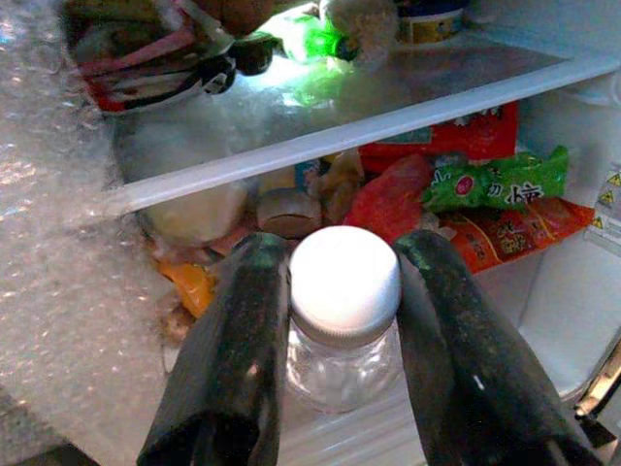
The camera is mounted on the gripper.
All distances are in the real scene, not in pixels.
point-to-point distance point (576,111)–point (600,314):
11.0 inches.
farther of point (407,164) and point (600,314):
Point (600,314).
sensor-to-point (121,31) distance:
18.6 inches.
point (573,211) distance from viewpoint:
20.0 inches.
